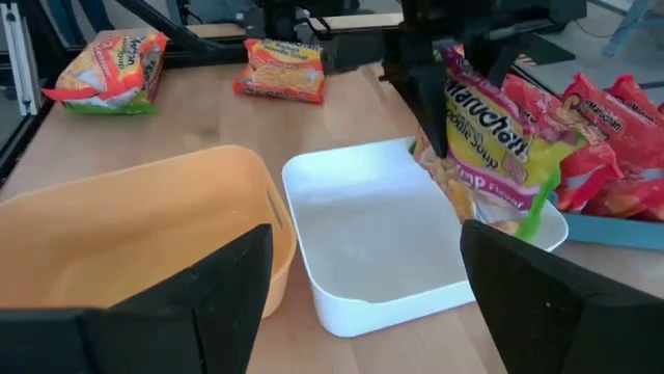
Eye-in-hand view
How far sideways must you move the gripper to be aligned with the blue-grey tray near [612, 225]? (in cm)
right by 24.3 centimeters
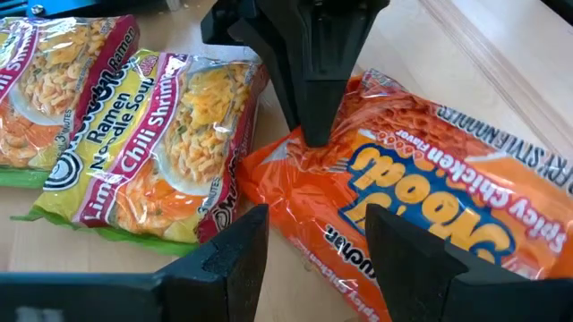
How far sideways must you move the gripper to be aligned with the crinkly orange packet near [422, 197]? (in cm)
right by 5.2 centimeters
